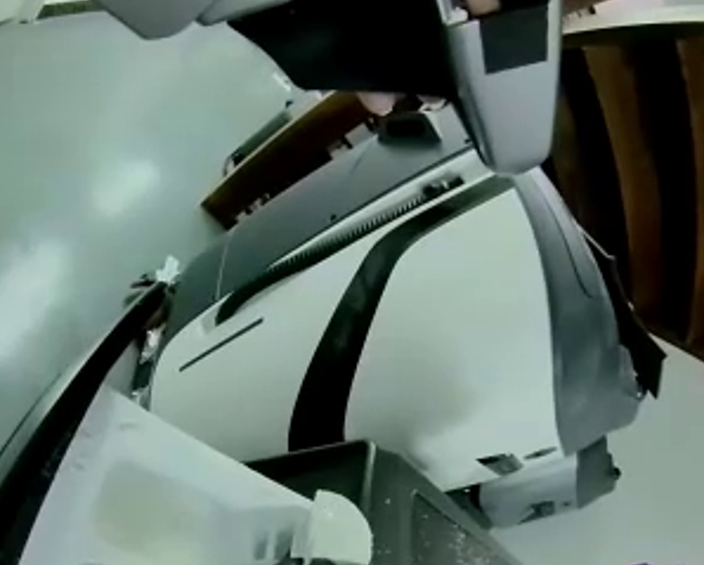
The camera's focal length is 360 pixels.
### How far away does the grey-and-white machine @ [431, 339] sit from the point where this was shot? [millimetres] Leave out the unit.
435

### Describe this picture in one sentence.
A tilted close-up shows a grey and white object with a curved black stripe, with a translucent plastic piece in front and brown wood in the background.

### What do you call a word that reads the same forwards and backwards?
A palindrome

### Tell me the distance from the viewpoint to pixel [431, 450]. [millimetres] Leave out the unit.
441

### Which of pixel [315, 249] and pixel [457, 282] is at the greater distance from the camera?
pixel [315, 249]

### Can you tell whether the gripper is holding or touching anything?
It isn't clear from this view whether the gripper is holding or touching anything.

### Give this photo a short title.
Tilted close-up with a black stripe

